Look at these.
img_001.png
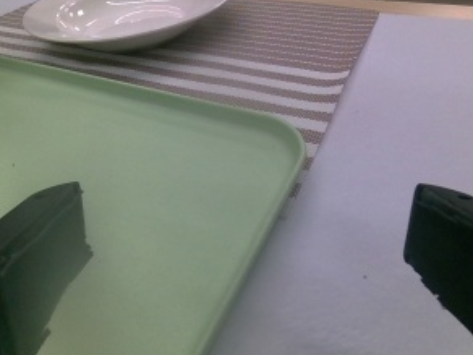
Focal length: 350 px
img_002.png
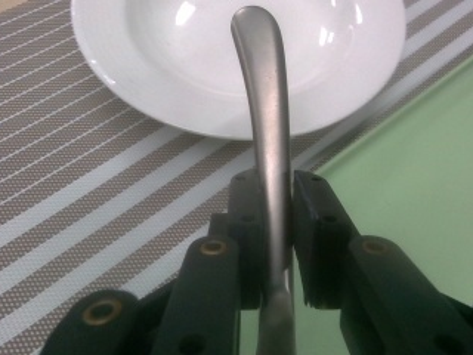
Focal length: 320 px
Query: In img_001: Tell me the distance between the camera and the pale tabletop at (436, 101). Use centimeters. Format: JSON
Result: {"estimate_cm": 24.9}
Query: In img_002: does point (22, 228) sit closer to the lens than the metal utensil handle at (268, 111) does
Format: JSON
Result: {"estimate": false}
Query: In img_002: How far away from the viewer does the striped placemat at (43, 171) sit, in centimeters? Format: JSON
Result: {"estimate_cm": 19.1}
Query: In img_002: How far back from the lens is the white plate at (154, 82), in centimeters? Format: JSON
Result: {"estimate_cm": 18.5}
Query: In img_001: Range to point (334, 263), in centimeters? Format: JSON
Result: {"estimate_cm": 16.4}
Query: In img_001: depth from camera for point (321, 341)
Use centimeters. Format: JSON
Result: {"estimate_cm": 13.9}
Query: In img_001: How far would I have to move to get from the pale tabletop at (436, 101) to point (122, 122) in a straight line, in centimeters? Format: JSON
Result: {"estimate_cm": 21.6}
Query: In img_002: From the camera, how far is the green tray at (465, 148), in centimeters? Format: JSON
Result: {"estimate_cm": 20.5}
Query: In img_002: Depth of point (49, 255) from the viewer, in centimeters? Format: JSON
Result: {"estimate_cm": 17.3}
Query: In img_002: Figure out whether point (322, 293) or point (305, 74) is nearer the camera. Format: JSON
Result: {"estimate": "point (322, 293)"}
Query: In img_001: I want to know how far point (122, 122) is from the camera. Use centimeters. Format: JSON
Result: {"estimate_cm": 23.6}
